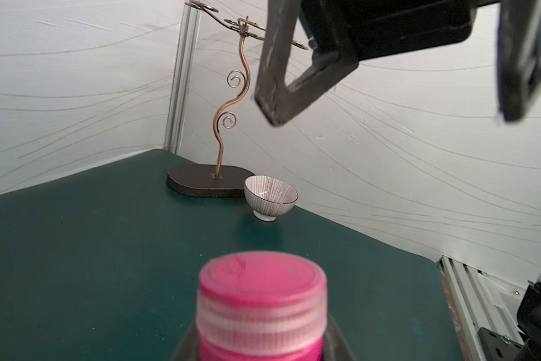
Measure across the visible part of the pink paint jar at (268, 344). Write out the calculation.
Real size ≈ 3.1 cm
Endpoints: (199, 344), (321, 344)
Size in pixels = 321 − 199 = 122 px
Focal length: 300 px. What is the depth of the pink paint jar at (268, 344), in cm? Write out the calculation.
Depth = focal length × real size / size in pixels = 300 × 3.1 / 122 = 7.6 cm
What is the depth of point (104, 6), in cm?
54.0
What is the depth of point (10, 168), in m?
0.476
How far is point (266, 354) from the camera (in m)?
0.068
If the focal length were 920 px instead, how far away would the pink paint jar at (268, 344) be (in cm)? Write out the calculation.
Depth = focal length × real size / size in pixels = 920 × 3.1 / 122 = 23.4 cm
